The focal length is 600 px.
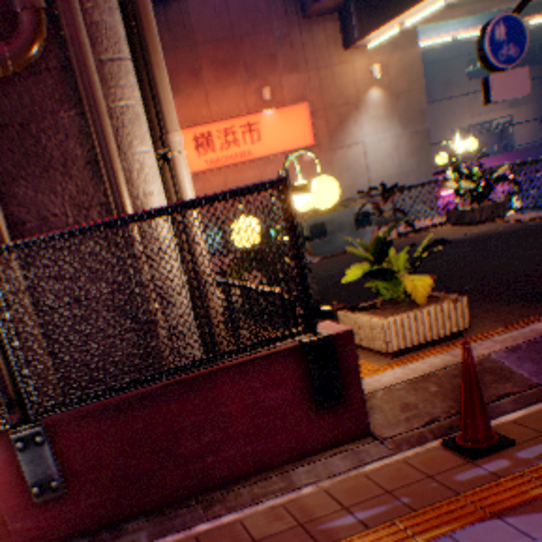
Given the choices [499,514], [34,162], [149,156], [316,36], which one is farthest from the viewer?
[316,36]

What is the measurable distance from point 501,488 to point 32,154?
4641 mm

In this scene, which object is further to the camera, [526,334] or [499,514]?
[526,334]

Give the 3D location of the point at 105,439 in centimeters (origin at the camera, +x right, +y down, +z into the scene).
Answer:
(-124, 127, 425)

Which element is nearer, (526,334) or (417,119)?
(526,334)

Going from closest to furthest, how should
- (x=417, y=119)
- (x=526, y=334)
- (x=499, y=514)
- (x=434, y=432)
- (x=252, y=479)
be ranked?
(x=499, y=514)
(x=252, y=479)
(x=434, y=432)
(x=526, y=334)
(x=417, y=119)

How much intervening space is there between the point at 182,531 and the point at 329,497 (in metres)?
1.11

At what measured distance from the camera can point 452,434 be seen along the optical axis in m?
4.93

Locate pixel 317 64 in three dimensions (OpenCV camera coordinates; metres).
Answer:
(1.61, -7.46, 25.13)

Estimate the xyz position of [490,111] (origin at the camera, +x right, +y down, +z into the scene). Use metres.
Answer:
(18.84, -13.08, 58.74)

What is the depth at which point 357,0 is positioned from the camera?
23934 millimetres

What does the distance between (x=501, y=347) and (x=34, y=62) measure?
198 inches

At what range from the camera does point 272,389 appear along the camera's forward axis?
4.73 m

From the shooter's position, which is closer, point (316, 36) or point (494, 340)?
point (494, 340)

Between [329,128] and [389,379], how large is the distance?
20.6 m

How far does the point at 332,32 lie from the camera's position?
2529cm

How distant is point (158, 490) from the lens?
441 centimetres

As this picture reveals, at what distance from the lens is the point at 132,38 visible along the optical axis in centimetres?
669

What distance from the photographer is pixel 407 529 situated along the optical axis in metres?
3.66

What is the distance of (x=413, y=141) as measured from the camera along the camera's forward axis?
1056 inches

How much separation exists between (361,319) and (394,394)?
1.52 m

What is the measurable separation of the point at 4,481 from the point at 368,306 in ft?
15.8

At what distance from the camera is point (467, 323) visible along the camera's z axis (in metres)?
6.90
